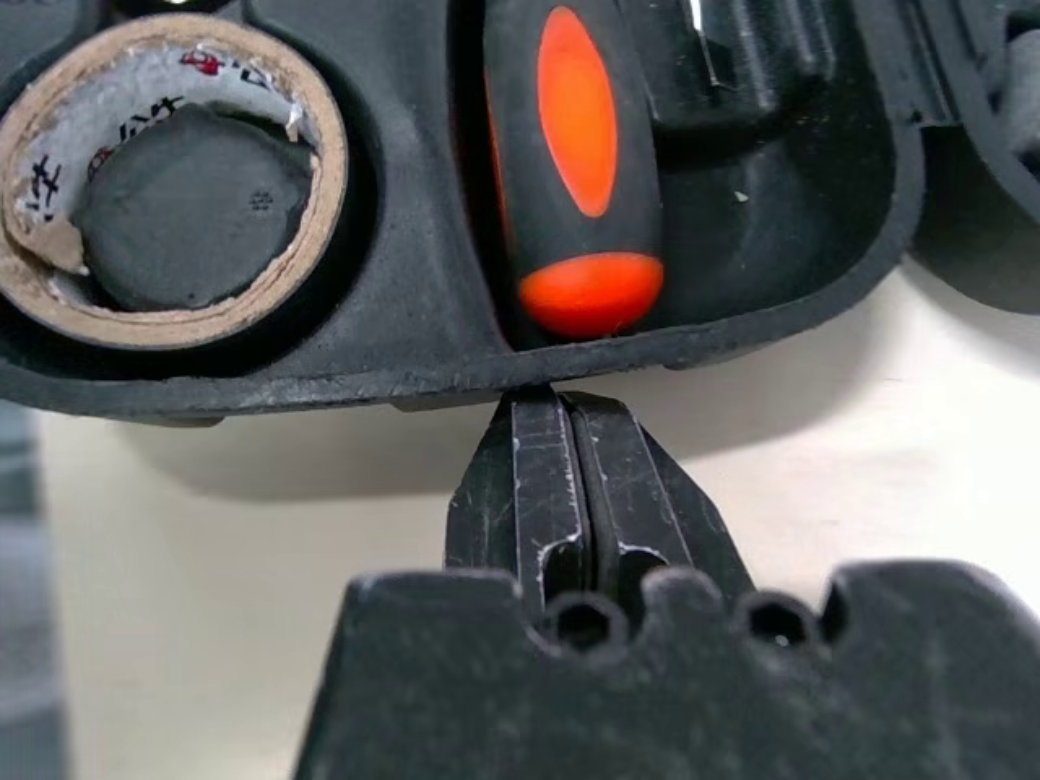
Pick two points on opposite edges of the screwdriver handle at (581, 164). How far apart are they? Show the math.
True size ≈ 2.5 cm
Opposite edges: (497, 175), (653, 155)
Apparent size = √((653 − 497)² + (175 − 155)²) = 157 px
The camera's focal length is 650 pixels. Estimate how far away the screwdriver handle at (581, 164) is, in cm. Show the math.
Distance from the camera = focal length × true size ÷ apparent size = 650 × 2.5 ÷ 157 = 10.4 cm
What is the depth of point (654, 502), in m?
0.070
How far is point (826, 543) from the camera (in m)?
0.110
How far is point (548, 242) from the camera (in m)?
0.096
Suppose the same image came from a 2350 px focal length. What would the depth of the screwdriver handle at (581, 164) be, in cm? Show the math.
Distance from the camera = focal length × true size ÷ apparent size = 2350 × 2.5 ÷ 157 = 37.4 cm
